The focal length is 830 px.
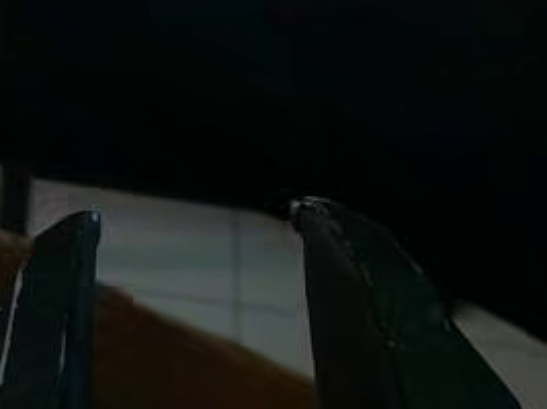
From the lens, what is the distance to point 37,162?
19.70 inches

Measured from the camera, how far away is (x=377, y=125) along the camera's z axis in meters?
0.471

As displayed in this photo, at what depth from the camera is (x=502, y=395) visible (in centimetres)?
8.4

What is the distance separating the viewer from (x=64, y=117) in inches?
19.20

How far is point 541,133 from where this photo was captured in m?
0.464

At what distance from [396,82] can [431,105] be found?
0.071 feet

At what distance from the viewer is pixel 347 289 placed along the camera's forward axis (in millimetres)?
91

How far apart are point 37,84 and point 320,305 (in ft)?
1.368

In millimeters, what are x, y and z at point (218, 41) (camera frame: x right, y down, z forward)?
(-31, -90, 466)

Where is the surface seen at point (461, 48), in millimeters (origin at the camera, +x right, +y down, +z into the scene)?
(96, -82, 456)

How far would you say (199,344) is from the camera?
1.395 ft

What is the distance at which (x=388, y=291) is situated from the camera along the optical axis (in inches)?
3.51

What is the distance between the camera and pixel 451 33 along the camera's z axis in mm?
455

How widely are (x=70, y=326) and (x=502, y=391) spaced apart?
1.60 inches

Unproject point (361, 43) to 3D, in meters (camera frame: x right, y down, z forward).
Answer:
(0.046, -0.086, 0.460)
